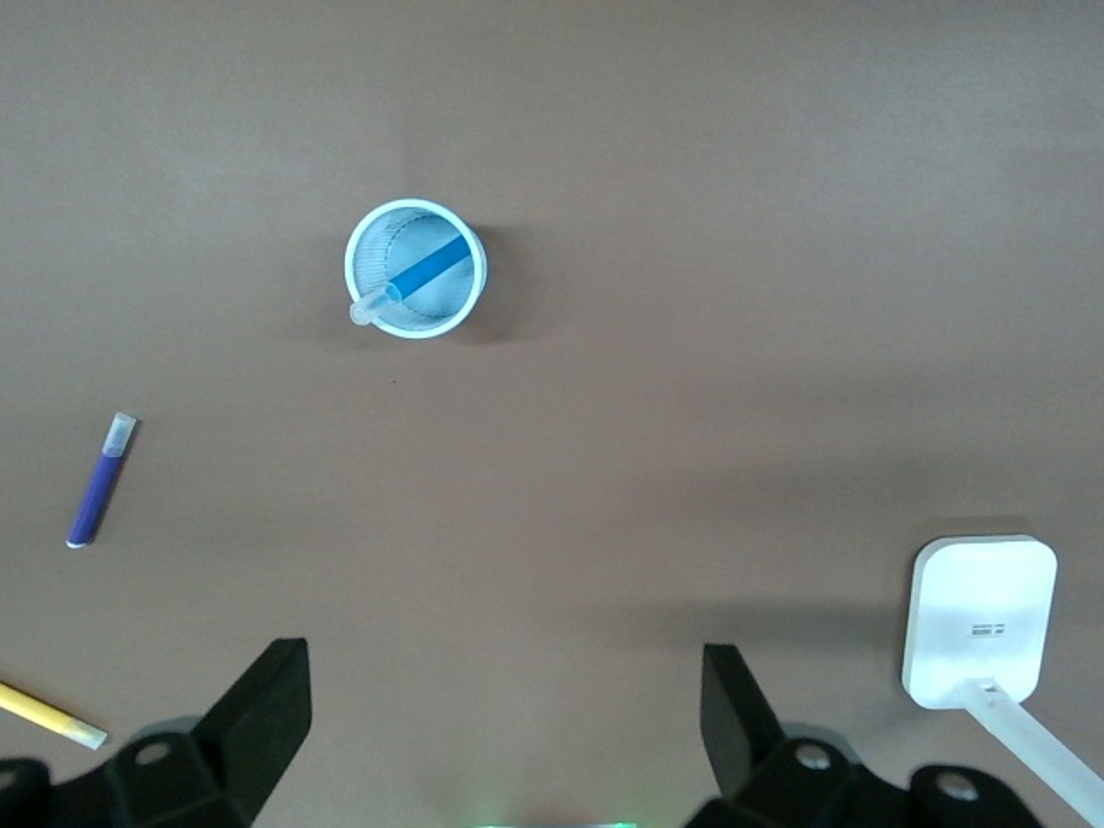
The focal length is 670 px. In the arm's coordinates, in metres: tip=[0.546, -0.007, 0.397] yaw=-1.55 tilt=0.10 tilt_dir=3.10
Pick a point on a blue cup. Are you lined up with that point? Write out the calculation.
Blue cup: at (416, 269)
Going straight down, the gripper lands at: (541, 384)
Gap right in the picture ~ -0.084 m
Gap up in the picture ~ 0.094 m
Picture right, in the arm's axes = (cos(yaw), sin(yaw)) = (cos(-1.55), sin(-1.55)) = (0.021, -1.000)
Picture up, in the arm's axes = (-sin(yaw), cos(yaw)) = (1.000, 0.021)
Move = gap right * picture right + gap up * picture up = -0.084 * (0.021, -1.000) + 0.094 * (1.000, 0.021) = (0.092, 0.086) m
Goal = tip + move = (0.546, -0.007) + (0.092, 0.086) = (0.638, 0.079) m
Distance to move = sqrt(0.092**2 + 0.086**2) = 0.126 m
Lined up (within 0.02 m)? 0.126 >= 0.02, so no
